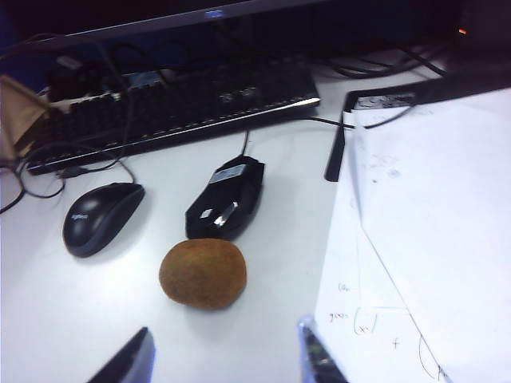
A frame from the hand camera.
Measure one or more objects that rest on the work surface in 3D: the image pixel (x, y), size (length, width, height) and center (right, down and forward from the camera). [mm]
brown kiwi fruit: [200, 273], [65, 44, 51], [-41, 73, 304] mm

